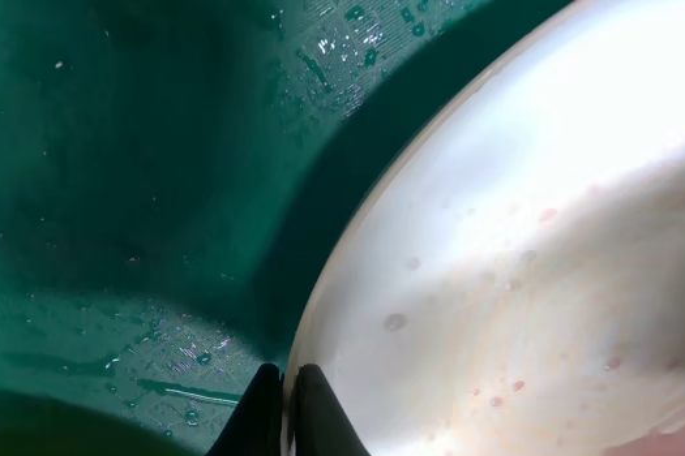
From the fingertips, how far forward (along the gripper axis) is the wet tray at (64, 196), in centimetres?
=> 0.7 cm.
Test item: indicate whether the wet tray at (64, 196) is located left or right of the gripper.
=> Left.
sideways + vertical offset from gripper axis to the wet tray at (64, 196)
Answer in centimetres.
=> Left 4.3 cm / up 4.3 cm.
